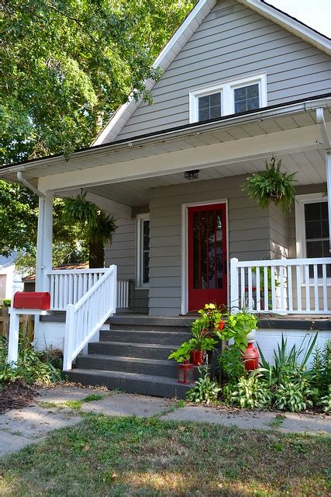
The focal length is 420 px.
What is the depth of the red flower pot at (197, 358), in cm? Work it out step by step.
Endpoints: (197, 350), (197, 366)
True size ≈ 20.8 cm
Size in pixels = 366 − 350 = 16 px
Depth = focal length × true size / size in pixels = 420 × 20.8 / 16 = 546.0 cm
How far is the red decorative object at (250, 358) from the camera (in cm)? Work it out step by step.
Endpoints: (251, 341), (250, 371)
True size ≈ 37.1 cm
Size in pixels = √((251 − 250)² + (371 − 341)²) = 30 px
Depth = focal length × true size / size in pixels = 420 × 37.1 / 30 = 519.4 cm
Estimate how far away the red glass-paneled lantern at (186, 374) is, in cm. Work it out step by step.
Endpoints: (186, 361), (185, 384)
True size ≈ 29.4 cm
Size in pixels = √((186 − 185)² + (384 − 361)²) = 23 px
Depth = focal length × true size / size in pixels = 420 × 29.4 / 23 = 536.9 cm
